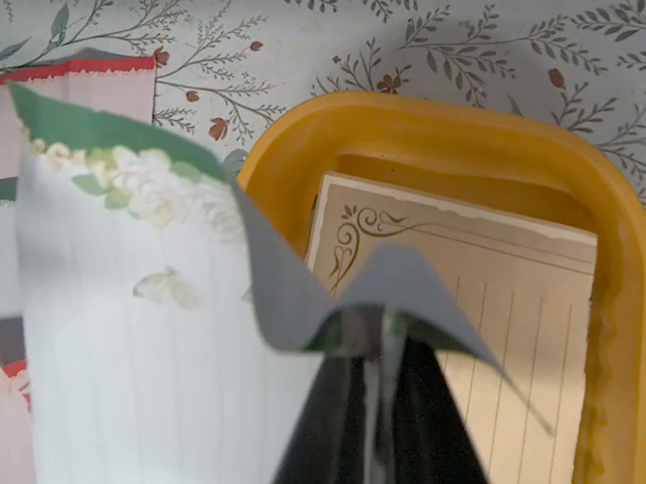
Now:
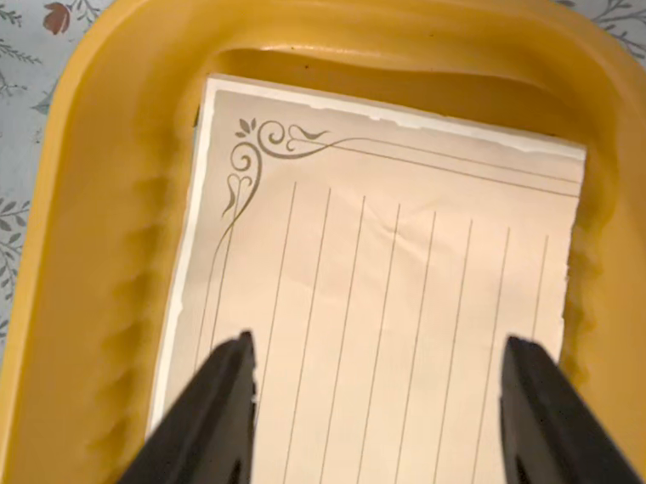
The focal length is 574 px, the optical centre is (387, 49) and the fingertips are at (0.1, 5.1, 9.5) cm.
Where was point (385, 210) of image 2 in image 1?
[448, 279]
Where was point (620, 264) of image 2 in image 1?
[625, 329]
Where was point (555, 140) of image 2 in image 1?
[574, 230]
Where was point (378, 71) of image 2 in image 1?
[445, 175]
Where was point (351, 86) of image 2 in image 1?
[425, 185]
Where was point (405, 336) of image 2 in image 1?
[463, 378]
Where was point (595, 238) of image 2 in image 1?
[608, 308]
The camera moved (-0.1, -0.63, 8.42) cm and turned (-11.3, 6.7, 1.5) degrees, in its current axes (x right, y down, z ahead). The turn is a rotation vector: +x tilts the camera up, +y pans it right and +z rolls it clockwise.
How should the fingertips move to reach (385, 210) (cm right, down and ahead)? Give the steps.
Same point in image 1: (448, 279)
Lens distortion: small, but non-square pixels can throw off triangulation
Estimated depth ≈ 19.4 cm
Right of the camera ≈ -0.1 cm
Down from the camera ≈ 5.1 cm
From the fingertips = (right, down, depth) - fingertips = (-0.1, 5.1, 19.4) - (0.1, 5.1, 9.5) = (-0.2, 0.0, 9.9) cm
Between the fingers? no
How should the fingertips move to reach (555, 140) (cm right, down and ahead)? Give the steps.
Same point in image 1: (574, 230)
Lens distortion: small
With the camera's turn undone = (574, 230) rotated by (11.3, -6.7, -1.5) degrees = (499, 104)
Disparity in x = 499 - 555 = -56 px
Pixels from centre = 499 - 387 = 112 px
Depth = (focal length × move right - pixels from centre × move ahead) / disparity = (574 × (-0.1) - 112 × 8.42) / (-56) = (-57.4 - 943.04) / (-56) = -1000.44 / (-56) = 17.9 cm
Right of the camera ≈ 5.3 cm
Down from the camera ≈ 2.7 cm
From the fingertips = (right, down, depth) - fingertips = (5.3, 2.7, 17.9) - (0.1, 5.1, 9.5) = (5.2, -2.4, 8.4) cm
Between the fingers? no
